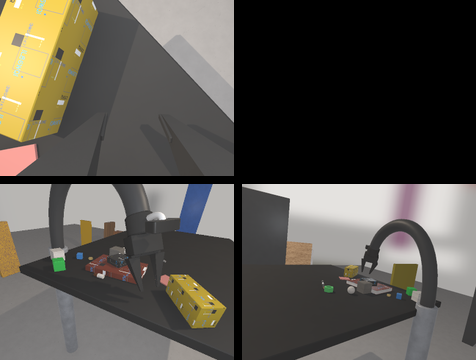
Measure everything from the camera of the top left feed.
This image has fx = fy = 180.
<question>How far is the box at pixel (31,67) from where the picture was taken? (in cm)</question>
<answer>14.1 cm</answer>
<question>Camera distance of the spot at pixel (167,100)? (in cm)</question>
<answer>18.3 cm</answer>
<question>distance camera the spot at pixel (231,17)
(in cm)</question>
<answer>95.0 cm</answer>
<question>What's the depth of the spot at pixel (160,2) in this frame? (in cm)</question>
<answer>101.4 cm</answer>
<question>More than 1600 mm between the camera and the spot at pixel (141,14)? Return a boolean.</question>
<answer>False</answer>
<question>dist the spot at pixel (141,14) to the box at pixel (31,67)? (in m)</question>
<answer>0.991 m</answer>
